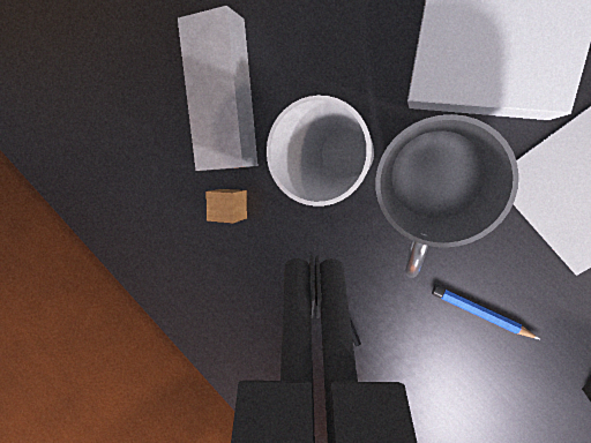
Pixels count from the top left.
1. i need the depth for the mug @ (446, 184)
Somewhere near 312 mm.
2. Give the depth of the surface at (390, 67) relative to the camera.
Close to 315 mm.
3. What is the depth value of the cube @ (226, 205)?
Roughly 358 mm.
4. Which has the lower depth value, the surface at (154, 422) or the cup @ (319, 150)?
The closer one is the cup @ (319, 150).
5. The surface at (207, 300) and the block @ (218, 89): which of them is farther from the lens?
The surface at (207, 300), by depth.
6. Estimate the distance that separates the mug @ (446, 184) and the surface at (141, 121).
The distance is about 333 mm.
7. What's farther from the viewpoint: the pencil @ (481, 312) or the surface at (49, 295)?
The surface at (49, 295) is further.
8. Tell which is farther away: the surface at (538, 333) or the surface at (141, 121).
It's the surface at (141, 121).
